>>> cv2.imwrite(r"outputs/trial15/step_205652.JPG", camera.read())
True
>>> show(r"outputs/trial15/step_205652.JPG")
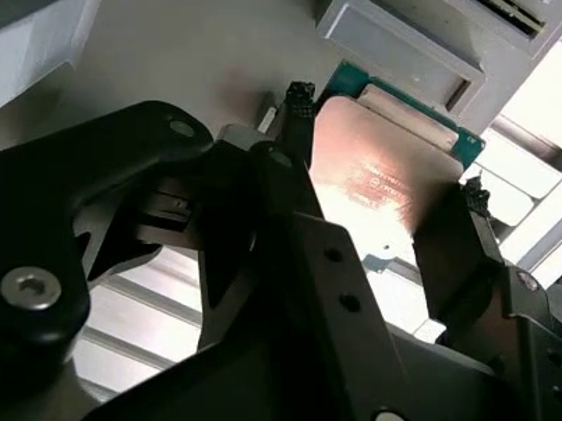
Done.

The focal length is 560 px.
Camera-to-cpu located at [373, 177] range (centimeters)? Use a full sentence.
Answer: The camera is separated from the cpu located at [373, 177] by 14.7 cm.
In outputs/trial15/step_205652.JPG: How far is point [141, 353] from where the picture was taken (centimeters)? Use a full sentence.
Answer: The photo places point [141, 353] at a depth of 29.9 cm.
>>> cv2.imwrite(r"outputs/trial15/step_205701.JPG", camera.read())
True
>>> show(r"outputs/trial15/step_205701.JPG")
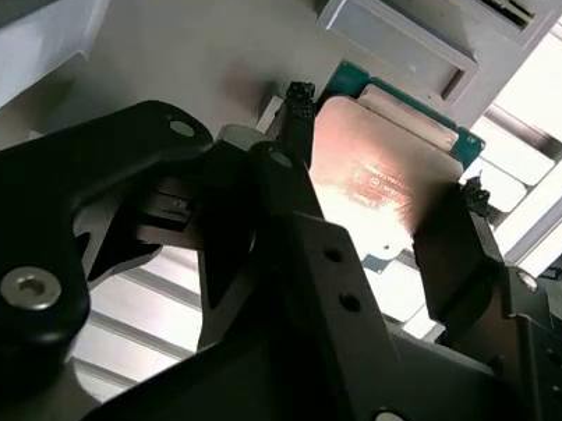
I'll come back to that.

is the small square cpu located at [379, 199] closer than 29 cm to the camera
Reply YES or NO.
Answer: YES
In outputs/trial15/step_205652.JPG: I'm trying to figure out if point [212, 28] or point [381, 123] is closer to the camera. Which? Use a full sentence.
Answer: Of the two, point [212, 28] and point [381, 123], the one nearest the camera is point [381, 123].
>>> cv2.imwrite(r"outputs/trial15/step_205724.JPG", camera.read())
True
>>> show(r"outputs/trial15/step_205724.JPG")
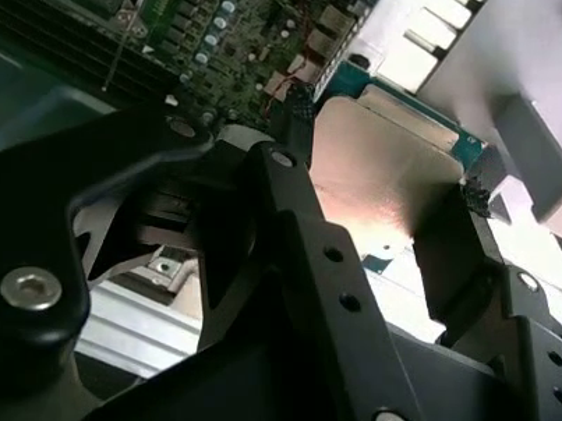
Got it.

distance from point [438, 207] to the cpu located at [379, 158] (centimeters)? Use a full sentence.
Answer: Measured point to point, point [438, 207] and the cpu located at [379, 158] are 2.2 cm apart.
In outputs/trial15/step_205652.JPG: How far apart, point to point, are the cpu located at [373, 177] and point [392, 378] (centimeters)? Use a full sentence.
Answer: From the cpu located at [373, 177] to point [392, 378] it is 8.4 cm.
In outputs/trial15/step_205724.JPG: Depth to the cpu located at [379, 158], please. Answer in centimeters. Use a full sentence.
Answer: The camera is separated from the cpu located at [379, 158] by 14.1 cm.
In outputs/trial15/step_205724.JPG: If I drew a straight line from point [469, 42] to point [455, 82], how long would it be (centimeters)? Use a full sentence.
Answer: Measured point to point, point [469, 42] and point [455, 82] are 3.1 cm apart.
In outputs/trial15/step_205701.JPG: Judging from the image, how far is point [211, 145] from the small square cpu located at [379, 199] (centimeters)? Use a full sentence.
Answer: The vector from point [211, 145] to the small square cpu located at [379, 199] has a length of 5.7 cm.
